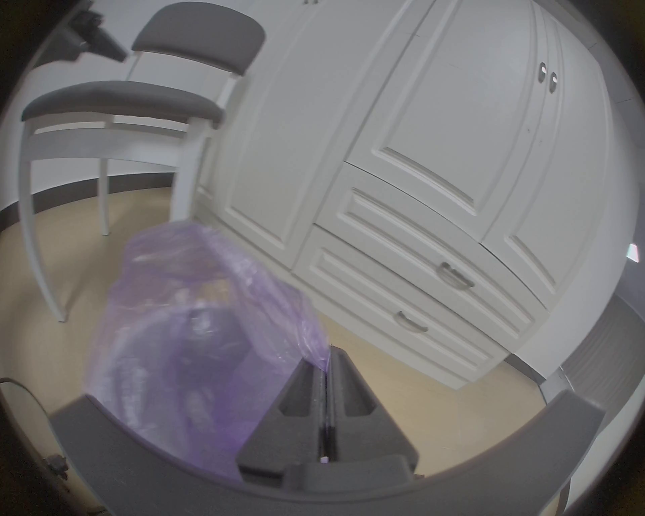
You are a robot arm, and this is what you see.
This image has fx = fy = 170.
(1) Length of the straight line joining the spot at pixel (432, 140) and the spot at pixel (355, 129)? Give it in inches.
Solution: 7.4 inches.
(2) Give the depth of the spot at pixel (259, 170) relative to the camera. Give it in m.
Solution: 0.502 metres.
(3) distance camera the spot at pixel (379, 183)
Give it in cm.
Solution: 38.8 centimetres.
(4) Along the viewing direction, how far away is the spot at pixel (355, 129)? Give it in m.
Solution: 0.368 metres.
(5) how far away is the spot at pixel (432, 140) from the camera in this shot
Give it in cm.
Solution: 31.4 centimetres.
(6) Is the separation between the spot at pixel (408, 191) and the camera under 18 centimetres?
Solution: No.
